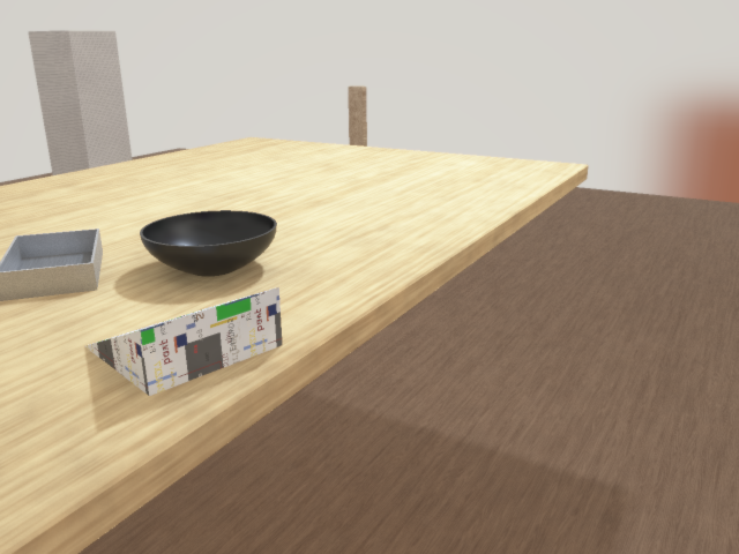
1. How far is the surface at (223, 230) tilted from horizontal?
about 51 degrees
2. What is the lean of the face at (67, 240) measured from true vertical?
about 0 degrees
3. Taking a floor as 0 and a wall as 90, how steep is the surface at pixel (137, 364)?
about 90 degrees
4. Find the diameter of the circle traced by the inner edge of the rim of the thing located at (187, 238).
about 14 centimeters
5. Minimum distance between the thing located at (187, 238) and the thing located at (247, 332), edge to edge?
about 6 centimeters
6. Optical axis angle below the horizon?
about 20 degrees
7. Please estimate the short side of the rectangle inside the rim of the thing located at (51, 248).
about 8 centimeters
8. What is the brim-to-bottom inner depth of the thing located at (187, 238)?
about 4 centimeters
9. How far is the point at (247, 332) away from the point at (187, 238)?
about 28 centimeters
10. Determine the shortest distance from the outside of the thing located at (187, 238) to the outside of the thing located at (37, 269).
about 5 centimeters
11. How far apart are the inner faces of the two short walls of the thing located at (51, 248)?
about 13 centimeters
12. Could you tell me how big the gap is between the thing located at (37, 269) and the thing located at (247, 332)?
about 12 centimeters
